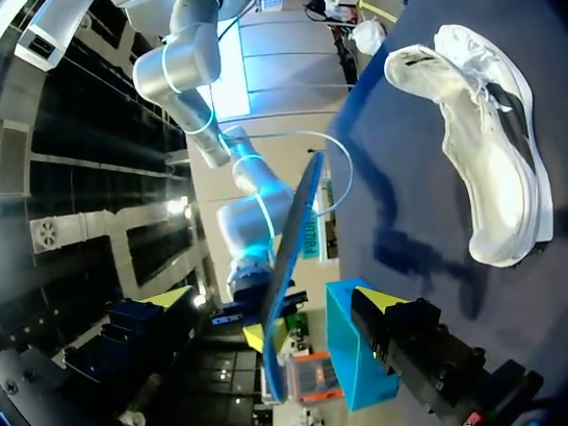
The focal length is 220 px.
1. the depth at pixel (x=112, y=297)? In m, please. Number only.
3.44
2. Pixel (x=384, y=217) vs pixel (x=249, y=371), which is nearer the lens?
pixel (x=384, y=217)
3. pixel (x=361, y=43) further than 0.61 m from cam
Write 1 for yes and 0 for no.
1
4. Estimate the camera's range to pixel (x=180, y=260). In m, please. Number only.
6.08
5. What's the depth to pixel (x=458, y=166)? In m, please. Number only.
0.16
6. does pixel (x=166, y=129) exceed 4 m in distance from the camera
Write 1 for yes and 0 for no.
1
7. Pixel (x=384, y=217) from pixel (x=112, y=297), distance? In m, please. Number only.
5.23
